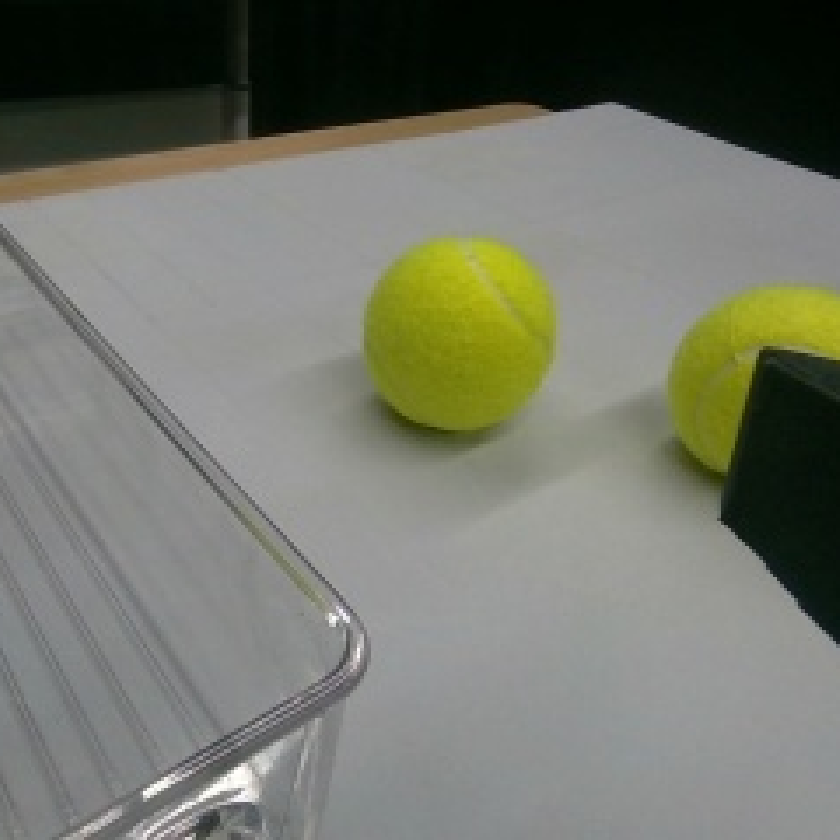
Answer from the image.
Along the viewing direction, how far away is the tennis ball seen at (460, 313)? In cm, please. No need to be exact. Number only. 24
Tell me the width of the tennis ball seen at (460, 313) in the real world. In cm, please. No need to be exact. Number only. 6
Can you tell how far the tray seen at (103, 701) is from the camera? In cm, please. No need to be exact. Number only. 18
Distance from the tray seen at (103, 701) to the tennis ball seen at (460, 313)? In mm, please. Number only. 149
